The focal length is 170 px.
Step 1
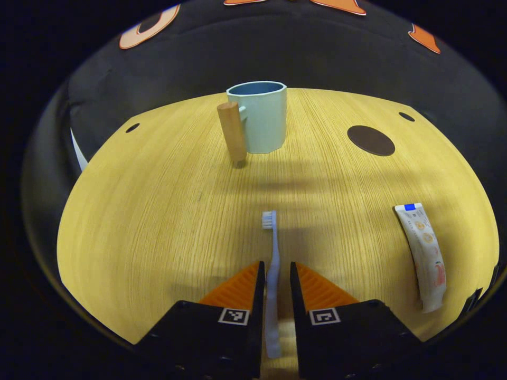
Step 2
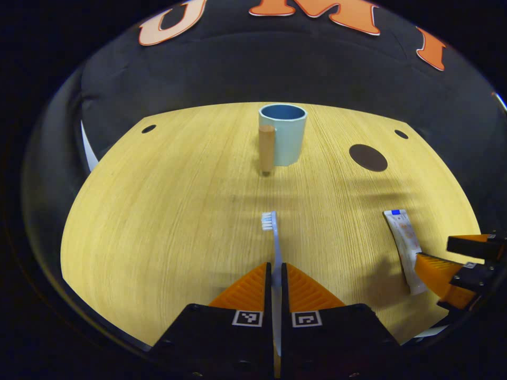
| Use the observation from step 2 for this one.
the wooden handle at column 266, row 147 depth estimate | 0.24m |
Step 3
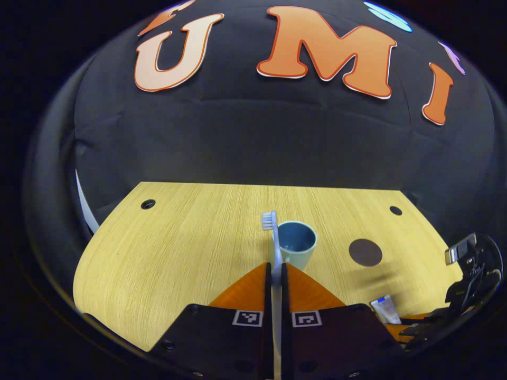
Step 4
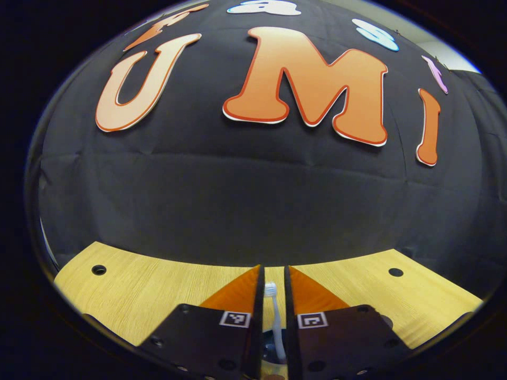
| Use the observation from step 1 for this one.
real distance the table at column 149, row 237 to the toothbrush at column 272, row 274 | 0.16m |
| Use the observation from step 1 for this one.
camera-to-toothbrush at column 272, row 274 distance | 0.14m |
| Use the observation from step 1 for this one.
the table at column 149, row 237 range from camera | 0.19m |
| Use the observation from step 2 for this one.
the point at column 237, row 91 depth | 0.49m |
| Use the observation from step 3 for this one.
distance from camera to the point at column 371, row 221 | 0.43m |
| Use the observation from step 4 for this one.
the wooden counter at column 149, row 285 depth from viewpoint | 0.29m |
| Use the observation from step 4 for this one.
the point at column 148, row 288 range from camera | 0.28m |
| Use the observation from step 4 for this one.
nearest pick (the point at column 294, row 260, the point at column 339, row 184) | the point at column 339, row 184 |
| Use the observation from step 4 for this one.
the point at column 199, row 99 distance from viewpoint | 0.28m |
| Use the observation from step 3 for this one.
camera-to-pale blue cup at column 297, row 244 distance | 0.33m |
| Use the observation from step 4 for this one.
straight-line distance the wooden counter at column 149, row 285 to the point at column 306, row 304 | 0.40m |
